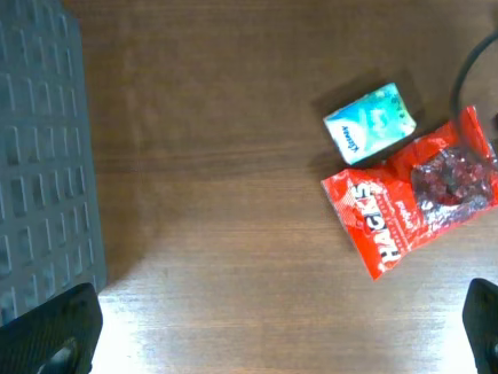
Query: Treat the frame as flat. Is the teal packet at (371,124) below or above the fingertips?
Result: The teal packet at (371,124) appears above the fingertips in the frame.
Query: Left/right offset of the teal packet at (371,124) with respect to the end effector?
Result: The lateral move that lines the hand up with the teal packet at (371,124) is 8.3 cm to the right.
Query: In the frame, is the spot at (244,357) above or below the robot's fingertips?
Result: The spot at (244,357) appears below the robot's fingertips in the frame.
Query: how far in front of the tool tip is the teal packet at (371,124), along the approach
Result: For the fingertips to be even with the teal packet at (371,124), the arm must advance 27.0 cm.
